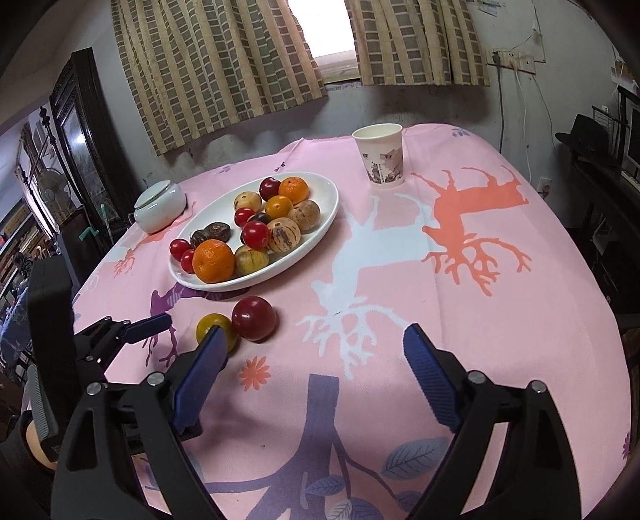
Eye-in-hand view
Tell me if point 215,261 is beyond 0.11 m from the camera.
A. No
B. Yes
B. Yes
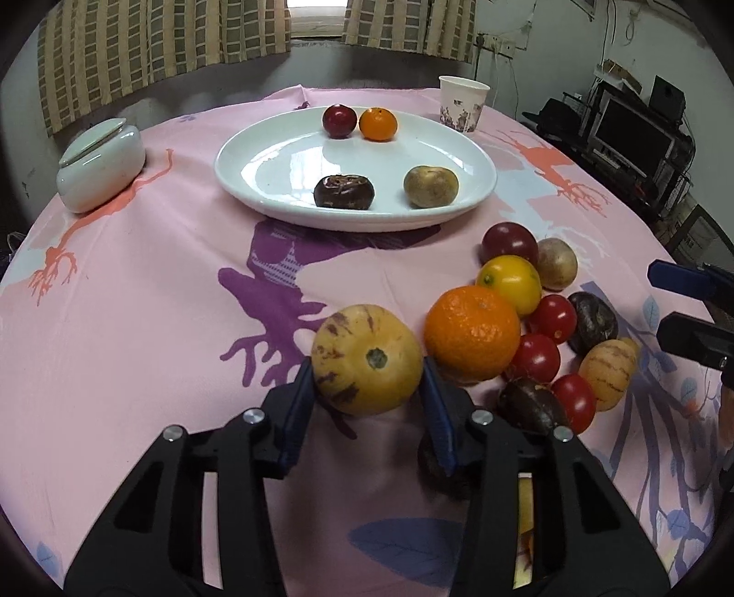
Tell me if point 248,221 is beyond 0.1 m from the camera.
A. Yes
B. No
A. Yes
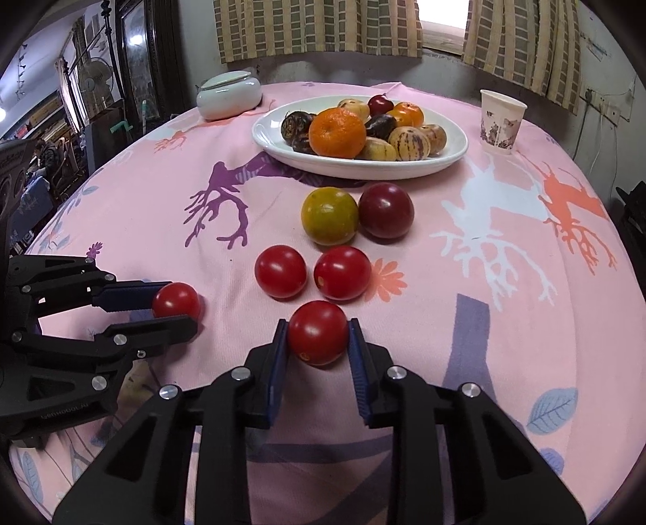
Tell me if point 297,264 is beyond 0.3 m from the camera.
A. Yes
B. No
B. No
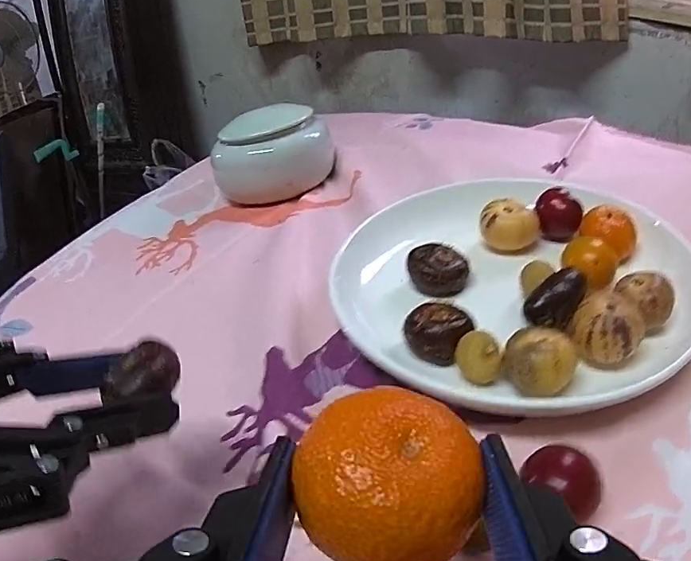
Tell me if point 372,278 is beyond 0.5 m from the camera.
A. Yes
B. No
B. No
